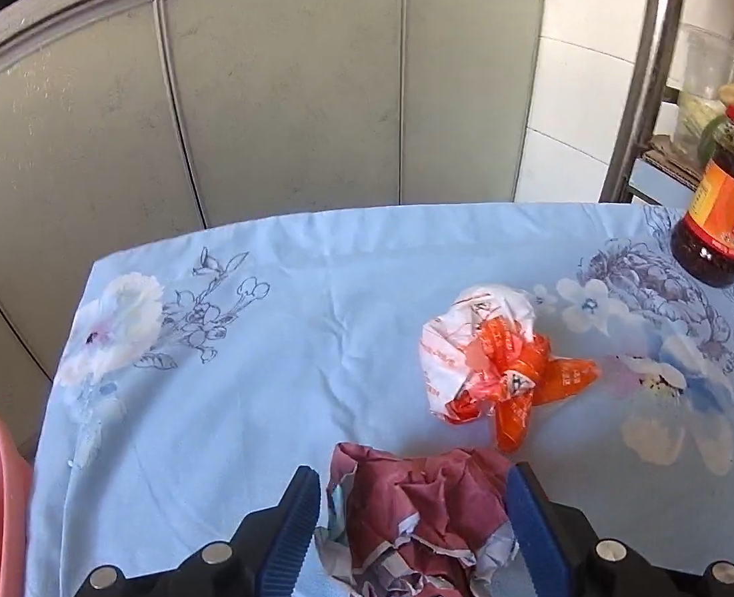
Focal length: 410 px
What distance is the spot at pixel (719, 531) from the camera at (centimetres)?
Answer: From the lens, the spot at pixel (719, 531) is about 11.0 centimetres away.
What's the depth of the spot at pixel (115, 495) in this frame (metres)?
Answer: The camera is separated from the spot at pixel (115, 495) by 0.143 metres.
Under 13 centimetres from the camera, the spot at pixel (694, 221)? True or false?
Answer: false
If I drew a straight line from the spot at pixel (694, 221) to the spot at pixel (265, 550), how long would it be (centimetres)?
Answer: The spot at pixel (265, 550) lies at a distance from the spot at pixel (694, 221) of about 32.5 centimetres.
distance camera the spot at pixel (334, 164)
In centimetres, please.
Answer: The depth of the spot at pixel (334, 164) is 73.9 centimetres.
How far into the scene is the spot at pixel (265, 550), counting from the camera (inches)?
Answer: The spot at pixel (265, 550) sits 2.9 inches from the camera.
